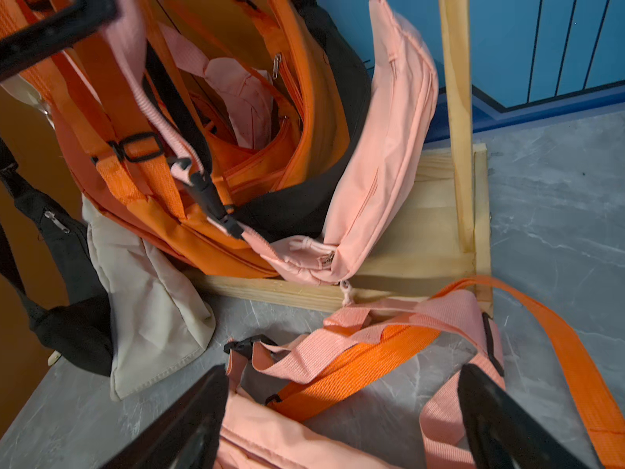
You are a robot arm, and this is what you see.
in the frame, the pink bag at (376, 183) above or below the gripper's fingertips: above
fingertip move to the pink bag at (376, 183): right: 3.2 cm, up: 0.6 cm, forward: 20.4 cm
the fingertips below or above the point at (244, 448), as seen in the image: above
